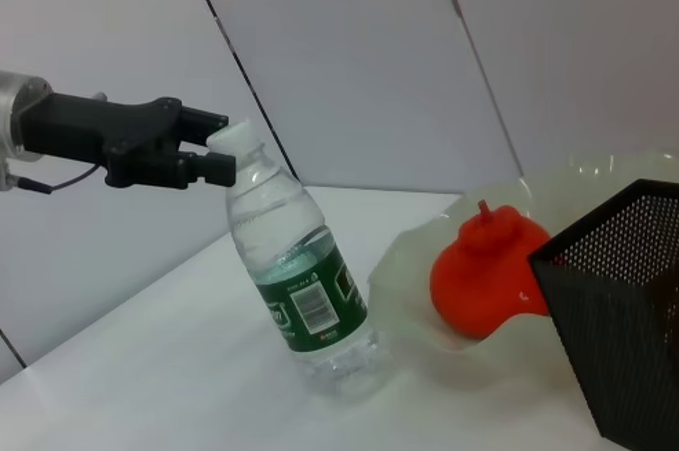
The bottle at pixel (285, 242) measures 6 cm across.
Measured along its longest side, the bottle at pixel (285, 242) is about 20 cm.
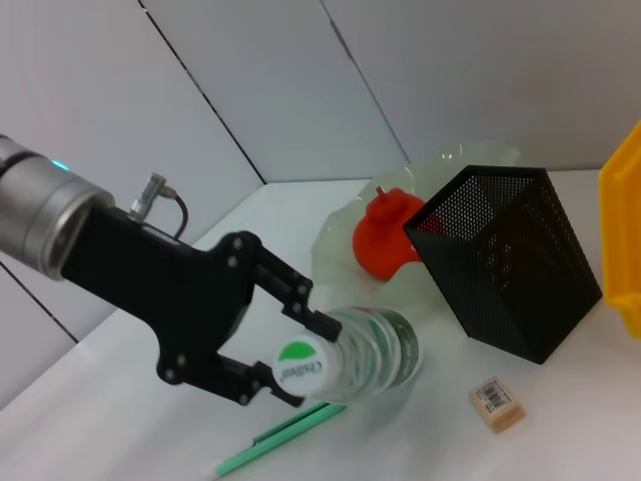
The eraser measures 2 cm across.
